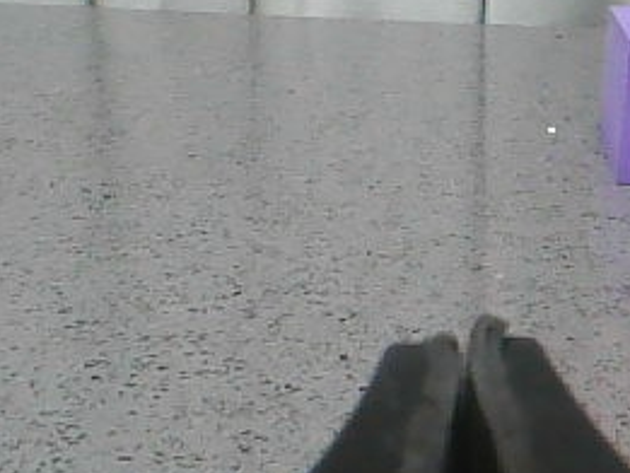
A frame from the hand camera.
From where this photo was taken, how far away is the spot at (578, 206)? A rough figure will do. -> 44 cm
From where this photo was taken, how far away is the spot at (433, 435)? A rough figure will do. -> 10 cm
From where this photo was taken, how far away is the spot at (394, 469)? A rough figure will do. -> 9 cm
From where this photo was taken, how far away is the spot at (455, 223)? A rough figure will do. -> 43 cm
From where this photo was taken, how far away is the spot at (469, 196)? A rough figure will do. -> 45 cm
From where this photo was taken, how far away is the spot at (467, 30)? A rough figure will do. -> 70 cm
